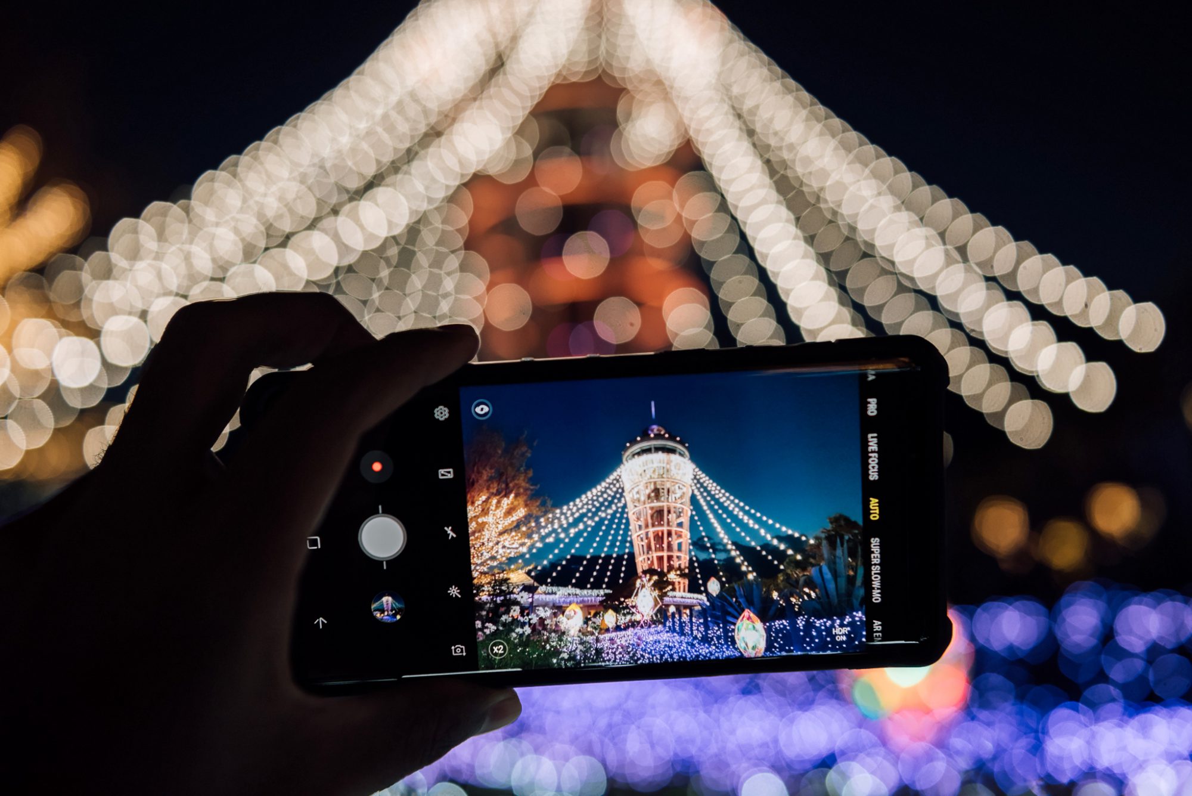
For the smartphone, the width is 8.0 centimeters.
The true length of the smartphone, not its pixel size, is 15.8 centimeters.
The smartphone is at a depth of 21.4 centimeters.
